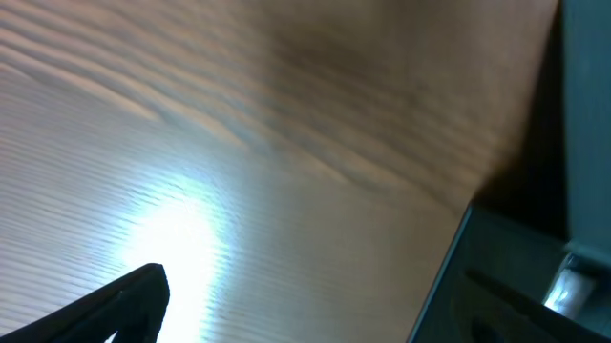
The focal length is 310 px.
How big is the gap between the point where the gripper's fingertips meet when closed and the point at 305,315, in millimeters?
165

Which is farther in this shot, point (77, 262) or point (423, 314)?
point (423, 314)

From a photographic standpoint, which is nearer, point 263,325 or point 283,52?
point 283,52

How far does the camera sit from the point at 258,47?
0.20m

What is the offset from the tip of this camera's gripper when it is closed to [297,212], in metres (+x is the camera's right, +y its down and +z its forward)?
(-0.007, -0.004, 0.129)

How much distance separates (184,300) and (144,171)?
0.10 m

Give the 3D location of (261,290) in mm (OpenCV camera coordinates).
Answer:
(-35, 89, 232)

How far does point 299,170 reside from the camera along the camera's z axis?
8.59 inches

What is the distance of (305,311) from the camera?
0.24 m

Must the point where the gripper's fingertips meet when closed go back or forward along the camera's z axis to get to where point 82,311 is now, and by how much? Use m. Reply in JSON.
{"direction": "back", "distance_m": 0.031}

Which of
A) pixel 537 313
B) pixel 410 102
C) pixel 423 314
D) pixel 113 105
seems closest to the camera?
pixel 537 313

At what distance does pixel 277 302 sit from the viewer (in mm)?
235

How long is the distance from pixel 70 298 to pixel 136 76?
0.16m

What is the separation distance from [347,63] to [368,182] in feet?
0.28

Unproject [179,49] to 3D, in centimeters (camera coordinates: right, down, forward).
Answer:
(-8.1, -7.7, 19.4)

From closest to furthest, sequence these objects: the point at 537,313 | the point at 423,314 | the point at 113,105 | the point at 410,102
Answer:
the point at 537,313, the point at 113,105, the point at 410,102, the point at 423,314

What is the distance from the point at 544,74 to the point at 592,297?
7.96 inches

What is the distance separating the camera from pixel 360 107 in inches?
8.47

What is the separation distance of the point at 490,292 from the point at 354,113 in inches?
6.16

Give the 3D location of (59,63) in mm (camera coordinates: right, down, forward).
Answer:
(-151, -66, 187)

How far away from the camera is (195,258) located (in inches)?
8.69

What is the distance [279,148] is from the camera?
213 mm

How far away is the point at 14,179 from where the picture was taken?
19.6 centimetres

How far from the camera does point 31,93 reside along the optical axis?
18.8 centimetres

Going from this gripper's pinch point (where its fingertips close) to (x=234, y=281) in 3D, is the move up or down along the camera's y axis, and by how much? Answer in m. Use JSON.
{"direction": "down", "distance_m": 0.047}

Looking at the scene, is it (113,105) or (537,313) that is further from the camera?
(113,105)

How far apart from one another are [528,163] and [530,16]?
10.7cm
